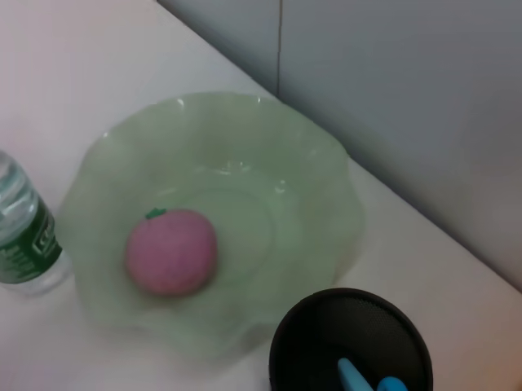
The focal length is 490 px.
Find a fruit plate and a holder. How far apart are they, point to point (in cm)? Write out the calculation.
Fruit plate: pixel (310, 178), depth ≈ 40.2 cm
Holder: pixel (351, 341), depth ≈ 28.7 cm
Offset across the image ≈ 10.0 cm
Depth offset = 40.2 - 28.7 = 11.5 cm
Distance = √(offset across the image² + depth offset²) = √(10.0² + 11.5²) = 15.2 cm
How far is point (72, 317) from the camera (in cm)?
36.6
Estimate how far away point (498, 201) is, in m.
0.366
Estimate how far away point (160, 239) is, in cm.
33.8
